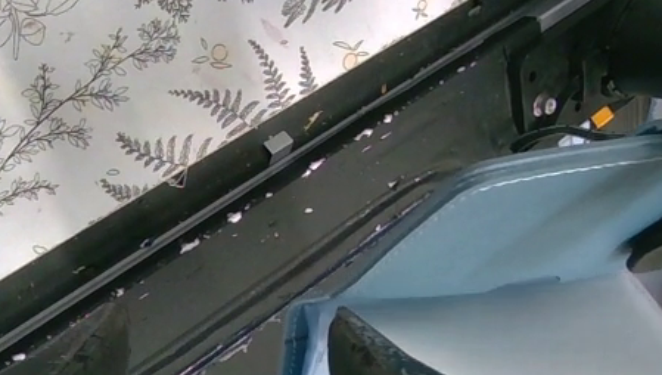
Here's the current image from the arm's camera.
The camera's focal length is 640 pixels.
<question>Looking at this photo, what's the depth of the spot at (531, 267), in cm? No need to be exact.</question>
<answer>15</answer>
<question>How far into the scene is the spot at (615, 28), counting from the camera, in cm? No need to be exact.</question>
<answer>42</answer>
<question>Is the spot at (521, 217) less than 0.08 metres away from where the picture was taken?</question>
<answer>Nope</answer>
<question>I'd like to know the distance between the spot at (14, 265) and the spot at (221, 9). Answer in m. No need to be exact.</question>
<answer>0.13</answer>
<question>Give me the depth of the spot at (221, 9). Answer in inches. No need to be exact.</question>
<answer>10</answer>
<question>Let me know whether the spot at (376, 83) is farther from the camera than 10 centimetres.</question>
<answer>Yep</answer>
